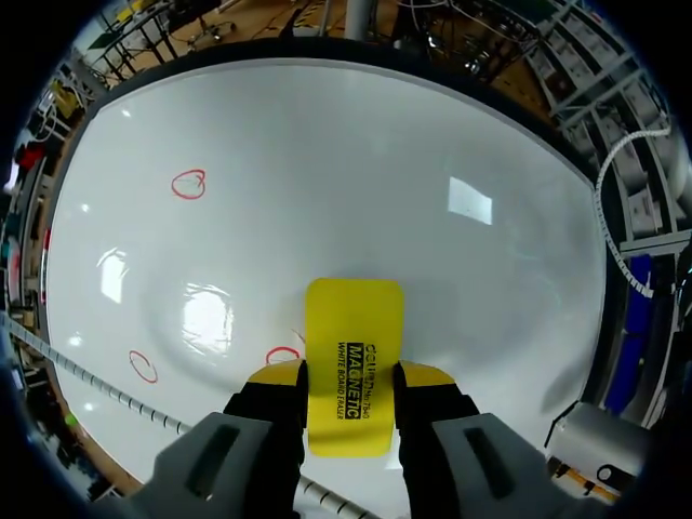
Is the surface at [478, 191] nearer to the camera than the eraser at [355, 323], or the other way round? The eraser at [355, 323]
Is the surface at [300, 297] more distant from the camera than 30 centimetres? No
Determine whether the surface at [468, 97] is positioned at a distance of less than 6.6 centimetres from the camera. No
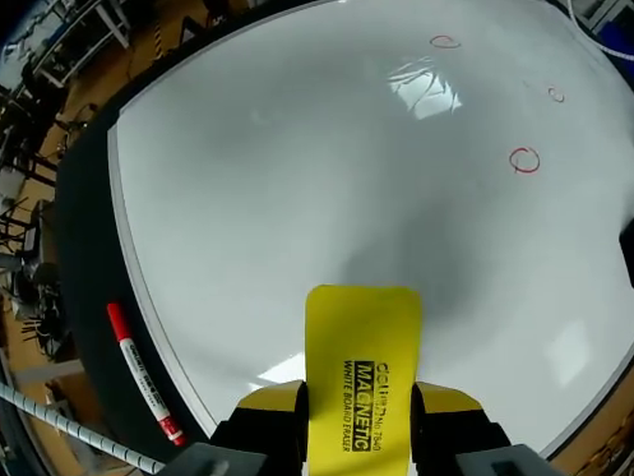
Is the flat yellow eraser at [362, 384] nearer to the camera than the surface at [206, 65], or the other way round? The flat yellow eraser at [362, 384]
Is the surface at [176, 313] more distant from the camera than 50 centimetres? No
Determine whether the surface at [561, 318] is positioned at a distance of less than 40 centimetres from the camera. Yes
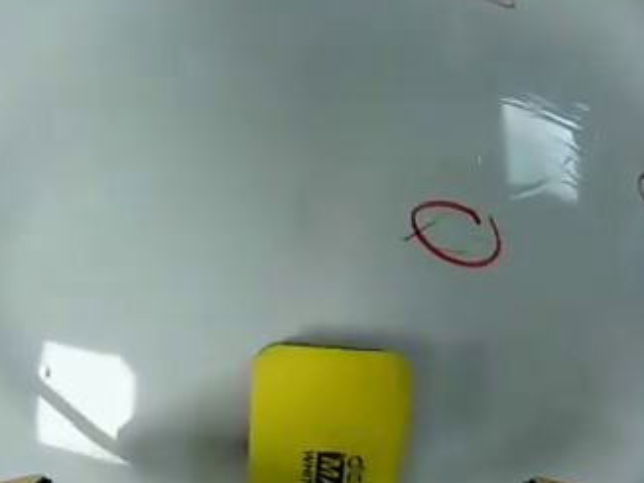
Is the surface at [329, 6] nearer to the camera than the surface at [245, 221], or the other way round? The surface at [245, 221]
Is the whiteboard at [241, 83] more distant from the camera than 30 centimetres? No
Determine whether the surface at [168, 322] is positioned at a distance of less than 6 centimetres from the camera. No
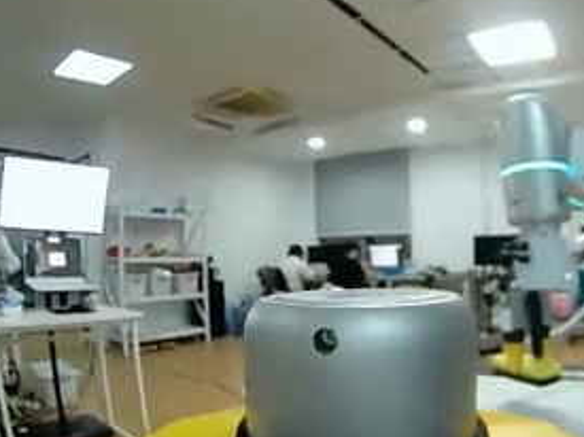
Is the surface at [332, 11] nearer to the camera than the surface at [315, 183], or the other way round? The surface at [332, 11]
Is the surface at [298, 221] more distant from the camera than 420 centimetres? Yes
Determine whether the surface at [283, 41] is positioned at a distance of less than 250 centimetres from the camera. No
